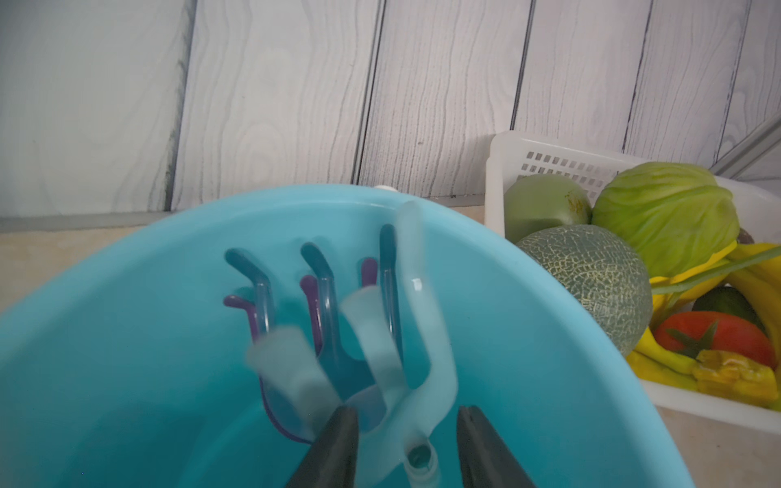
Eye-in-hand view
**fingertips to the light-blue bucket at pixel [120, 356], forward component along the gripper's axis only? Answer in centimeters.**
1.5 cm

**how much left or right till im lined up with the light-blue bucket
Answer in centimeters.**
left 10.7 cm

